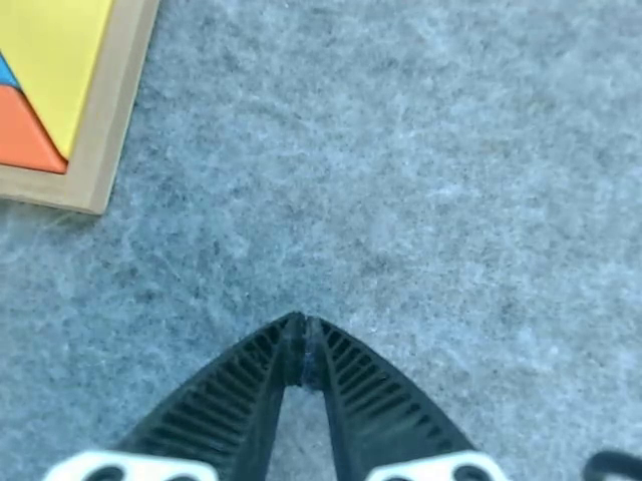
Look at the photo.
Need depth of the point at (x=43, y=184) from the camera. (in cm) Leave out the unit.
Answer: 13.8
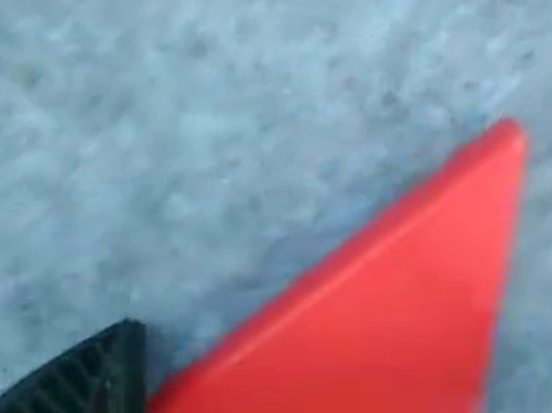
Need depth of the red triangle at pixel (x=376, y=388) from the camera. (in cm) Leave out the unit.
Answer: 11.0
